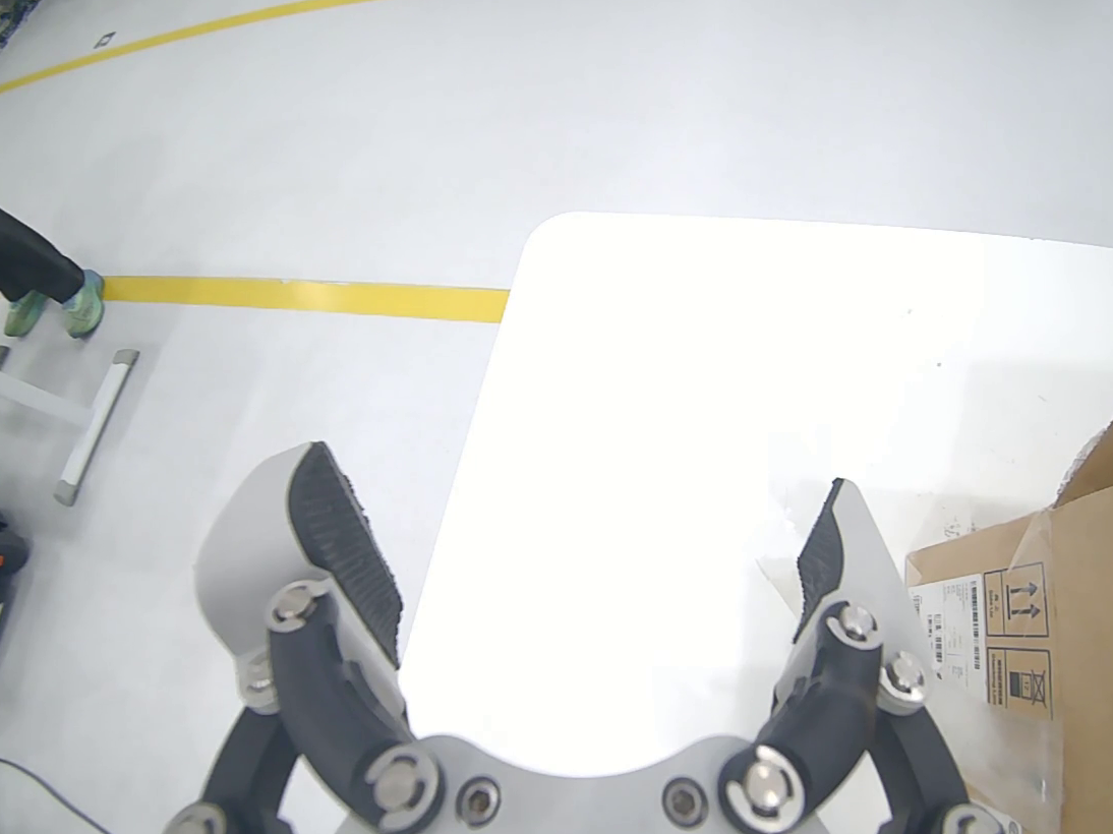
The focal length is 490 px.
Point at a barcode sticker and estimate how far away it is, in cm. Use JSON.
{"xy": [946, 609], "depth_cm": 28.5}
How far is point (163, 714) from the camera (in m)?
1.04
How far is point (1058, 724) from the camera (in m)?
0.17
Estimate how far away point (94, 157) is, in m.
1.77
